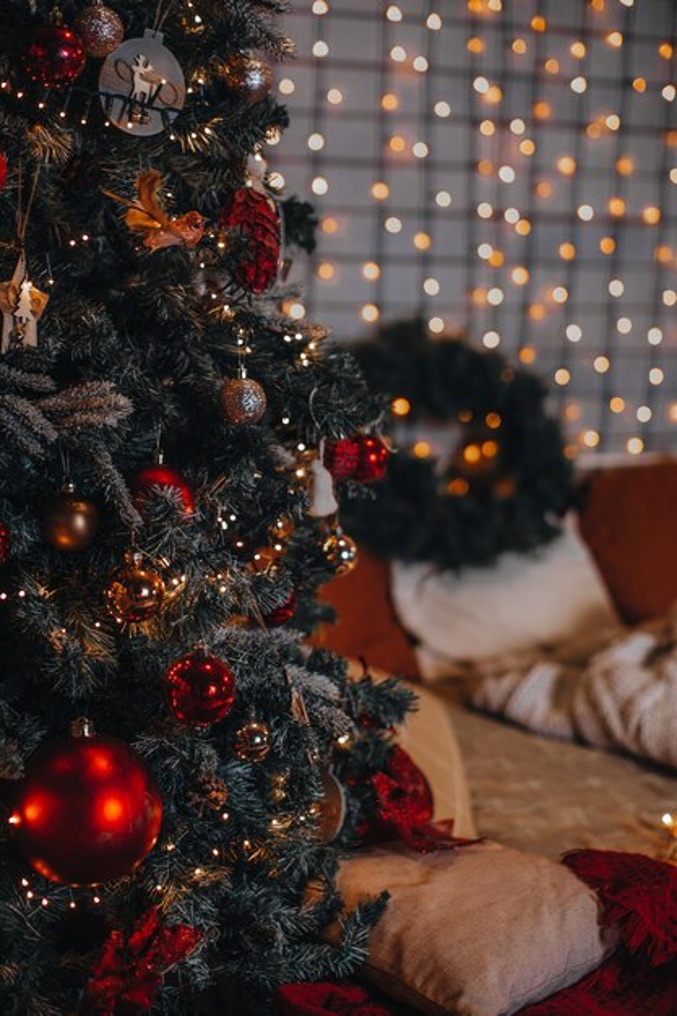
(1) Ranking the pine cone ornament @ [255, 236] and the white throw pillow @ [502, 604] by distance from the camera, which comes out farther?
Solution: white throw pillow
(2) How much jaw opening does the gold bauble ornament @ [135, 591] require? [feet] Just the number.
Solution: 0.2
(3) real length of the pine cone ornament @ [255, 236]? [feet] Just the number.
Solution: 0.4
